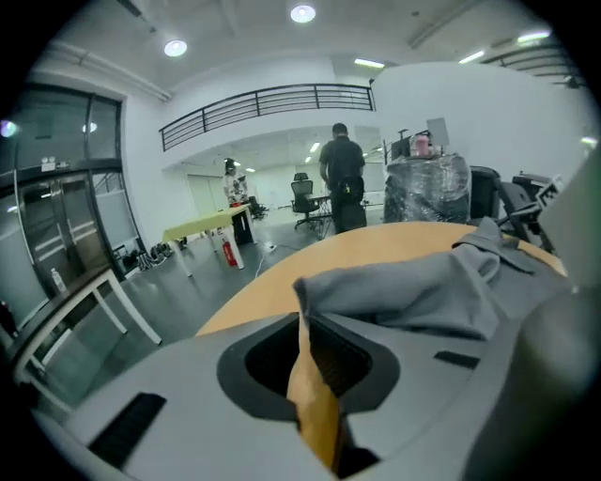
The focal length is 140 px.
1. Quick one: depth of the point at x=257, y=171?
6.40 meters.
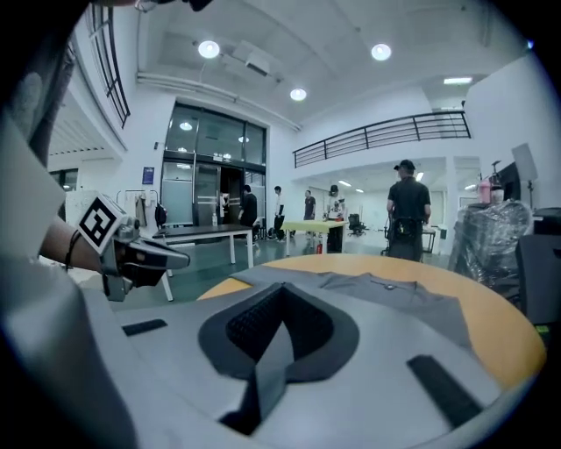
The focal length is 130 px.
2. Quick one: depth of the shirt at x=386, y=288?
0.34 meters.
